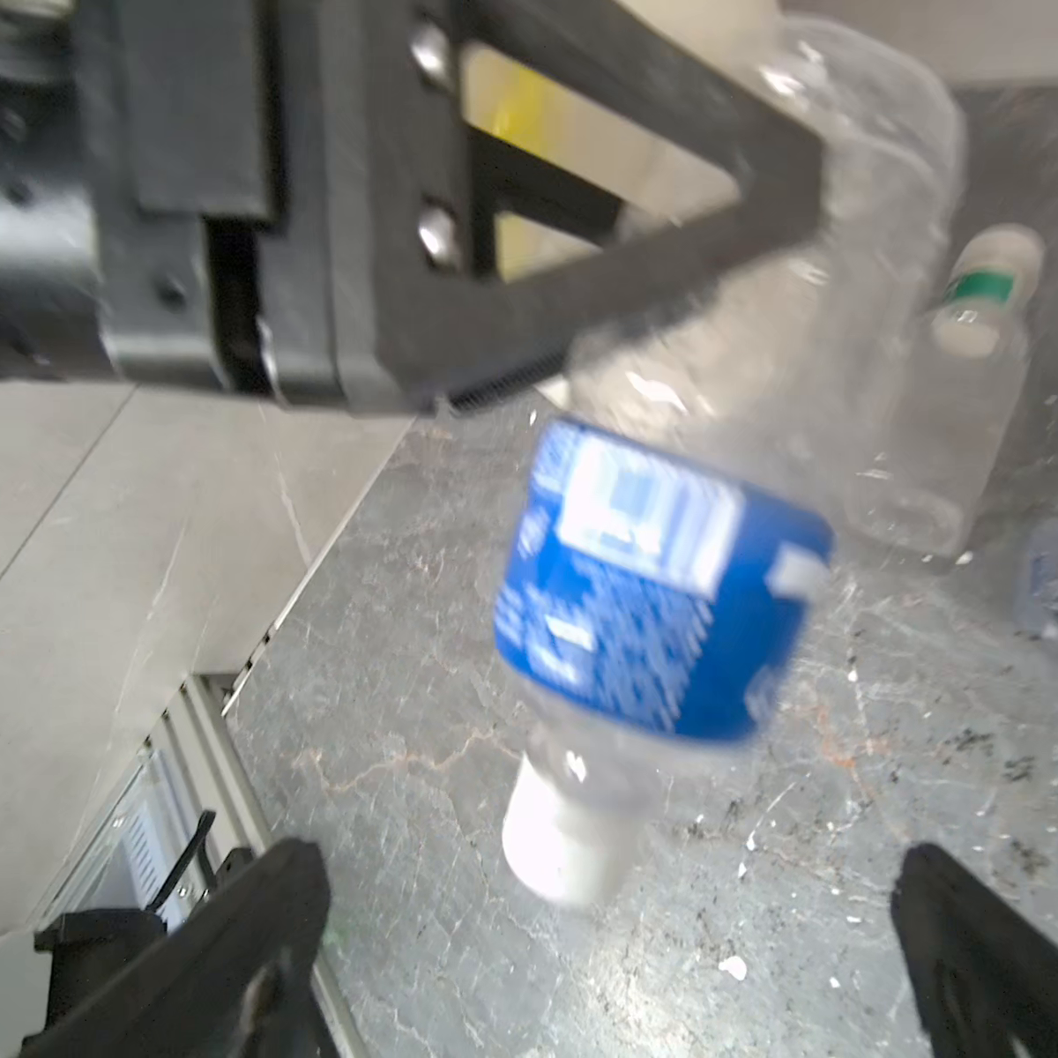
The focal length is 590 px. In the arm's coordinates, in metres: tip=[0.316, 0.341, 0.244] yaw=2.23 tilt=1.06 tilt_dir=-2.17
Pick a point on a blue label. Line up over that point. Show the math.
Blue label: at (666, 570)
Spot straight below the gripper: (840, 876)
Offset right in the image ~ 0.019 m (measured in the arm's xy plane; from this camera angle, the point appears left of the landing spot)
Offset up in the image ~ 0.039 m
Image right, in the arm's axes = (cos(yaw), sin(yaw)) = (cos(2.23), sin(2.23)) = (-0.612, 0.790)
Image up, in the arm's axes = (-sin(yaw), cos(yaw)) = (-0.790, -0.612)
Move = offset right * image right + offset up * image up = 0.019 * (-0.612, 0.790) + 0.039 * (-0.790, -0.612) = (-0.042, -0.009) m
Goal = tip + move = (0.316, 0.341) + (-0.042, -0.009) = (0.274, 0.332) m
Distance to move = sqrt((-0.042)**2 + (-0.009)**2) = 0.043 m
Lined up before moving (within 0.02 m)? 0.043 >= 0.02, so no
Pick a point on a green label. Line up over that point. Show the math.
Green label: at (978, 284)
Spot straight below the gripper: (840, 876)
Offset right in the image ~ 0.123 m
Offset up in the image ~ 0.249 m
Image right, in the arm's axes = (cos(yaw), sin(yaw)) = (cos(2.23), sin(2.23)) = (-0.612, 0.790)
Image up, in the arm's axes = (-sin(yaw), cos(yaw)) = (-0.790, -0.612)
Move = offset right * image right + offset up * image up = 0.123 * (-0.612, 0.790) + 0.249 * (-0.790, -0.612) = (-0.272, -0.055) m
Goal = tip + move = (0.316, 0.341) + (-0.272, -0.055) = (0.044, 0.286) m
Distance to move = sqrt((-0.272)**2 + (-0.055)**2) = 0.278 m
Lined up before moving (within 0.02 m)? 0.278 >= 0.02, so no
